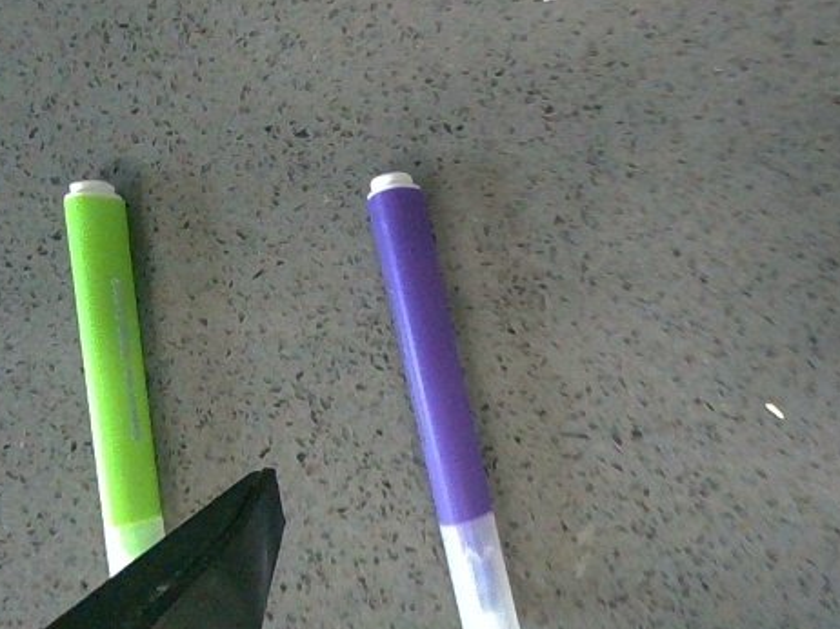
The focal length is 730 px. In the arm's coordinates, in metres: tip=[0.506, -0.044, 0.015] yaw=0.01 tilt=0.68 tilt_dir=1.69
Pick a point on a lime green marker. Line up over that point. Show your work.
Lime green marker: at (95, 211)
Where the gripper would land: (555, 482)
Offset right in the picture: about -0.127 m
Offset up in the picture: about 0.070 m
Picture right, in the arm's axes = (cos(yaw), sin(yaw)) = (cos(0.01), sin(0.01)) = (1.000, 0.010)
Picture up, in the arm's axes = (-sin(yaw), cos(yaw)) = (-0.010, 1.000)
Move = offset right * picture right + offset up * picture up = -0.127 * (1.000, 0.010) + 0.070 * (-0.010, 1.000) = (-0.128, 0.069) m
Goal = tip + move = (0.506, -0.044) + (-0.128, 0.069) = (0.378, 0.025) m
Length of the move = sqrt((-0.128)^2 + 0.069^2) = 0.145 m
Already lined up (within 0.02 m)? 0.145 >= 0.02, so no
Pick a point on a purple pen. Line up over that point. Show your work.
Purple pen: at (399, 215)
Where the gripper would land: (555, 482)
Offset right in the picture: about -0.042 m
Offset up in the picture: about 0.069 m
Picture right, in the arm's axes = (cos(yaw), sin(yaw)) = (cos(0.01), sin(0.01)) = (1.000, 0.010)
Picture up, in the arm's axes = (-sin(yaw), cos(yaw)) = (-0.010, 1.000)
Move = offset right * picture right + offset up * picture up = -0.042 * (1.000, 0.010) + 0.069 * (-0.010, 1.000) = (-0.043, 0.069) m
Goal = tip + move = (0.506, -0.044) + (-0.043, 0.069) = (0.463, 0.025) m
Length of the move = sqrt((-0.043)^2 + 0.069^2) = 0.081 m
Already lined up (within 0.02 m)? 0.081 >= 0.02, so no
